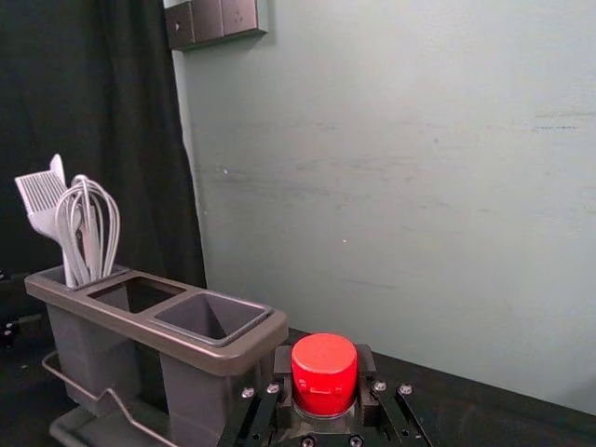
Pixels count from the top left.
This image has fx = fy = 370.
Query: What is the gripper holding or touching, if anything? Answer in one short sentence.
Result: It is holding an object with a round red cap.
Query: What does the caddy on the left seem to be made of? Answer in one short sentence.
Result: It seems to be made mostly of plastic.
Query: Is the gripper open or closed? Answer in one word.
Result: Closed
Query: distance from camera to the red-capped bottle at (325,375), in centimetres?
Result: 13 centimetres
